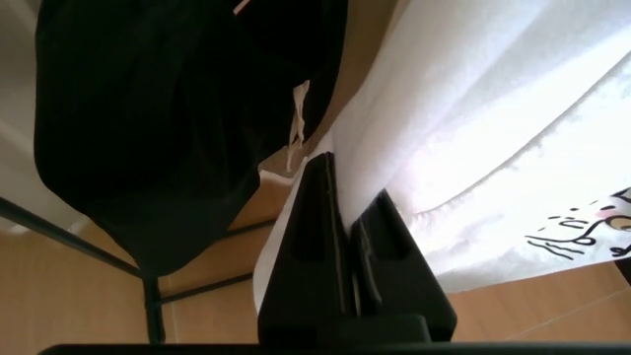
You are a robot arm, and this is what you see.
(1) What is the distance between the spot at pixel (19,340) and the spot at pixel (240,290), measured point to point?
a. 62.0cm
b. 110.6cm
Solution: a
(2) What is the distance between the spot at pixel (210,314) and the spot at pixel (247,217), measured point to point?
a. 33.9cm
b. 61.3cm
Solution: a
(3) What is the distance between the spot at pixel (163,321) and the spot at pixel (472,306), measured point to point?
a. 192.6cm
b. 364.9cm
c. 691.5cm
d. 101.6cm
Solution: d
